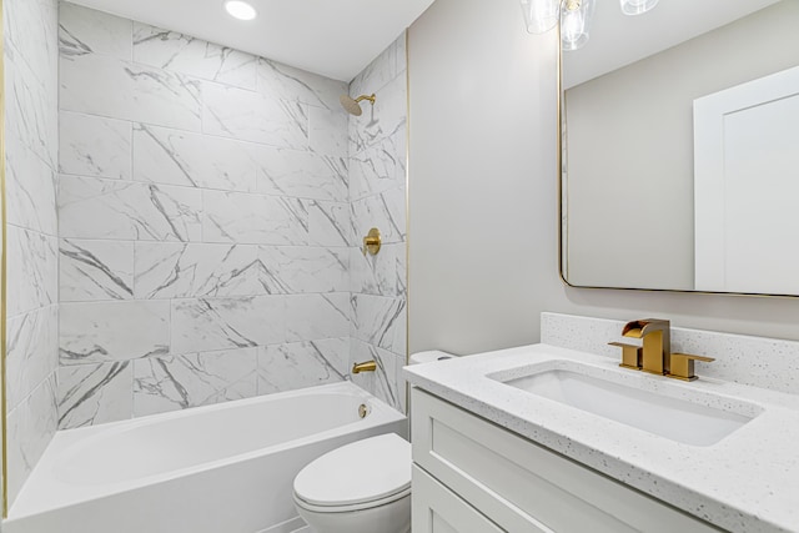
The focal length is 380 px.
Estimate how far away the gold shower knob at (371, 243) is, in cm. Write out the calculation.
Edges: (373, 227), (372, 255)
Physical size ≈ 17.3 cm
Size in the image = sqrt((373 - 372)^2 + (255 - 227)^2) = 28 px
Depth = focal length * physical size / size in the image = 380 * 17.3 / 28 = 234.8 cm
